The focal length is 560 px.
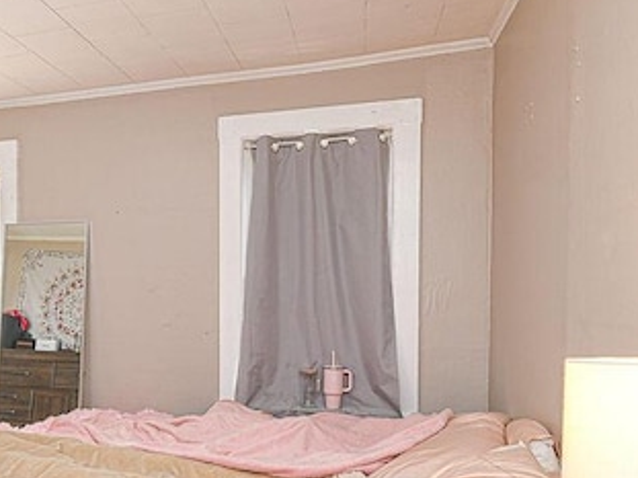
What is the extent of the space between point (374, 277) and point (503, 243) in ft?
2.06

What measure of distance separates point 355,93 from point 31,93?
1975mm

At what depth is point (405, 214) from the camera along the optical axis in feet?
10.2

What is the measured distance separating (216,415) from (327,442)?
624 millimetres

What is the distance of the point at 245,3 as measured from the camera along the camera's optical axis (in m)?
2.53

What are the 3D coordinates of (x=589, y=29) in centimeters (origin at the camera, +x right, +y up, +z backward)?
(72, 57, -184)

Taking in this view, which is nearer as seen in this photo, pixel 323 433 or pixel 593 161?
pixel 593 161

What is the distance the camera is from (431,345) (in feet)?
10.0

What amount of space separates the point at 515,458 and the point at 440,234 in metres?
1.59

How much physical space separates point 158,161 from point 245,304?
1018mm

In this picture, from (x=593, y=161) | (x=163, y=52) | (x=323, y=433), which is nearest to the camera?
(x=593, y=161)

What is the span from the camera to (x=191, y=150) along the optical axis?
3.30 meters

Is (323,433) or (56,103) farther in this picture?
(56,103)

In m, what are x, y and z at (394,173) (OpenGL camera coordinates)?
(0.36, 0.33, -3.14)

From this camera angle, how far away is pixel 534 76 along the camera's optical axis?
240cm

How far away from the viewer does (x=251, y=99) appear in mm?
3285

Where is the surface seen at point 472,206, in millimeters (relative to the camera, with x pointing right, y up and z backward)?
(738, 145, -3105)

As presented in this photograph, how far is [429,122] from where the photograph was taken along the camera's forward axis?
3.16m

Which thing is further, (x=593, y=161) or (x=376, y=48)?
(x=376, y=48)

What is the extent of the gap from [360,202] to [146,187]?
4.12ft

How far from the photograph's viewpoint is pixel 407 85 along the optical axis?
125 inches

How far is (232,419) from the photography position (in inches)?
104

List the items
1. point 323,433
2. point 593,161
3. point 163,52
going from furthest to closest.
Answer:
1. point 163,52
2. point 323,433
3. point 593,161
